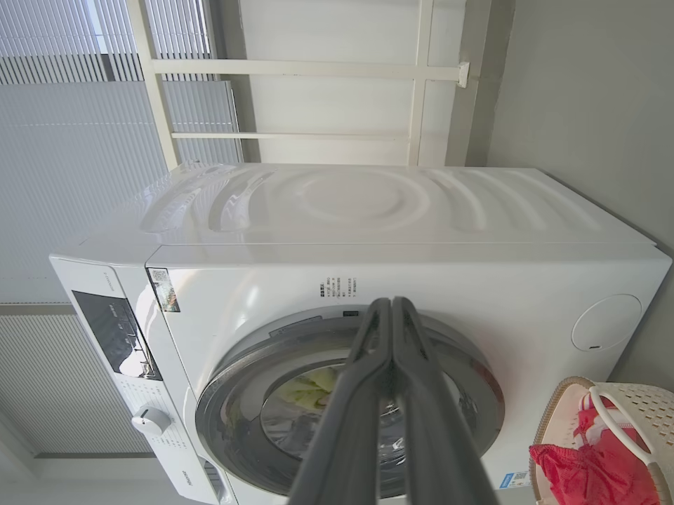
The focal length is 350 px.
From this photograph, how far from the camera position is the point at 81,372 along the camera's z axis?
1569 millimetres

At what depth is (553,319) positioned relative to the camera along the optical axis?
423 mm

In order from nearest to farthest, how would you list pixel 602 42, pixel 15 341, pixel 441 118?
pixel 602 42 → pixel 441 118 → pixel 15 341

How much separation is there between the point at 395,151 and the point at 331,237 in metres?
0.69

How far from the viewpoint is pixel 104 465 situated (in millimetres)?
1861

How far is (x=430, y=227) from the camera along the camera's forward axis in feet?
1.54

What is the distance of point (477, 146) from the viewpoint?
2.987ft

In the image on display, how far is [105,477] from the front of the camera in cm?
181.9

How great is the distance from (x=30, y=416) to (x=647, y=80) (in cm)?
250.4

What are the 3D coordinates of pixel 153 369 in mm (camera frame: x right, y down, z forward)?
(-254, 164, 511)

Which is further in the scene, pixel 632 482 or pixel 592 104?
pixel 592 104

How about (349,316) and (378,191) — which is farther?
(378,191)

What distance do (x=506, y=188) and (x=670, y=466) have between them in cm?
44.2

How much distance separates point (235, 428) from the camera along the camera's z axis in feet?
1.73

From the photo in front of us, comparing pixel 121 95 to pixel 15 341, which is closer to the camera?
pixel 121 95

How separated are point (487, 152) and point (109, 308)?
3.005ft

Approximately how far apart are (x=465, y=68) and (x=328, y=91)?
0.38 meters

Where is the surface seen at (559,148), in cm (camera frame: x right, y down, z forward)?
(43.7, -20.6, 62.5)

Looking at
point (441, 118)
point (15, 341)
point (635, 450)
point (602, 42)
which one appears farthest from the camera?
point (15, 341)

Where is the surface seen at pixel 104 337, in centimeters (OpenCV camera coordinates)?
(-30.7, 11.3, 49.3)

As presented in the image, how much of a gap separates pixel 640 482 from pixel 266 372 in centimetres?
46.7

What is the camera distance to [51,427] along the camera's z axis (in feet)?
5.78

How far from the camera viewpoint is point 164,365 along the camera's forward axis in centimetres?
50.2
